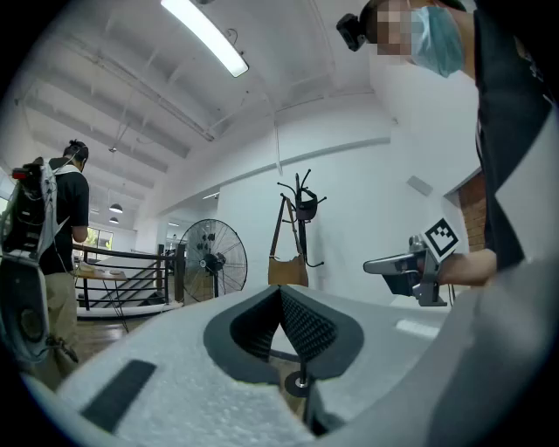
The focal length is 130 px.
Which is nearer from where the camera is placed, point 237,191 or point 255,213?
point 255,213

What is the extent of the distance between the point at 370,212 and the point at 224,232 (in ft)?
4.286

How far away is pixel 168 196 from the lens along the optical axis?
2.792 meters

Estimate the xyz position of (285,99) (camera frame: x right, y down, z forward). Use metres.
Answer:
(0.081, -1.862, 1.584)

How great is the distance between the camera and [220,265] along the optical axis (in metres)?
1.139

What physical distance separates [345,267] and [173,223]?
4414 mm

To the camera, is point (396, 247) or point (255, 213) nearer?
point (396, 247)

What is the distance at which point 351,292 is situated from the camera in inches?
36.88

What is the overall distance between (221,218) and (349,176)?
1657 millimetres

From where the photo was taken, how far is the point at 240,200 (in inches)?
65.83

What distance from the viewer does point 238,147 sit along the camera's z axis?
1.898 meters

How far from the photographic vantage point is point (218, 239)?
3.715 ft

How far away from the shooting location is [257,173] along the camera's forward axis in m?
1.660

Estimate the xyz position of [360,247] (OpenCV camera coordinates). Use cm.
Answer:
(67.2, 21.4, 99.5)

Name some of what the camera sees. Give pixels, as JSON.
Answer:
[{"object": "bag", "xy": [288, 271]}]

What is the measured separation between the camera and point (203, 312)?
6.0cm

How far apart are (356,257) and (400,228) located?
0.457m

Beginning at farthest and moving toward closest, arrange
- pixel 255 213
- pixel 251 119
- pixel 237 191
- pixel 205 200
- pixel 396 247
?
pixel 205 200 > pixel 251 119 > pixel 237 191 > pixel 255 213 > pixel 396 247
